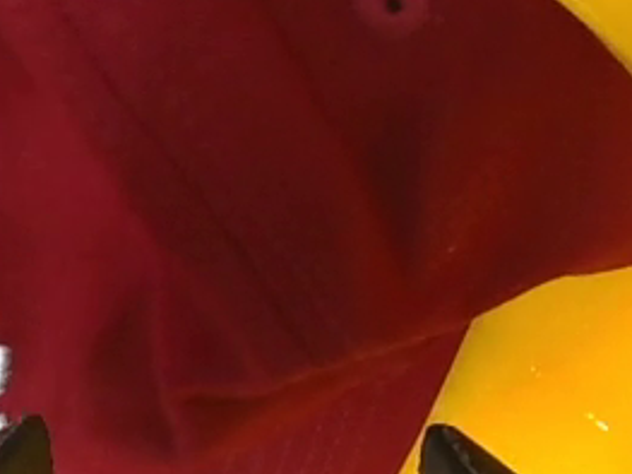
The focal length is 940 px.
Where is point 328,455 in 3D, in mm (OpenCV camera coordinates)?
(2, 47, 197)

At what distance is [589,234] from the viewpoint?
15.9cm

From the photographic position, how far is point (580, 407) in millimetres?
191

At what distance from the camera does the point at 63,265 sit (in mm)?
161

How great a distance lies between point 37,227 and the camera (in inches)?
6.36

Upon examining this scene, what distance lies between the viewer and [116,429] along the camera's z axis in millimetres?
162

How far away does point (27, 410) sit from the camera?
166 millimetres

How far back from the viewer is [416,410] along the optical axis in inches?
7.73

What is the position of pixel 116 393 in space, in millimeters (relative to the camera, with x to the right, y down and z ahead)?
(-35, 27, 160)

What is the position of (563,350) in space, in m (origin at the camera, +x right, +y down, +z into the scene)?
(0.049, 0.023, 0.188)

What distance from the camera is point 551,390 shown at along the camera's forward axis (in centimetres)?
19.1

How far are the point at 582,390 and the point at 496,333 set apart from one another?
21mm

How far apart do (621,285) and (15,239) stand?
0.11 meters

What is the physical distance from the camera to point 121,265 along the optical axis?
158mm
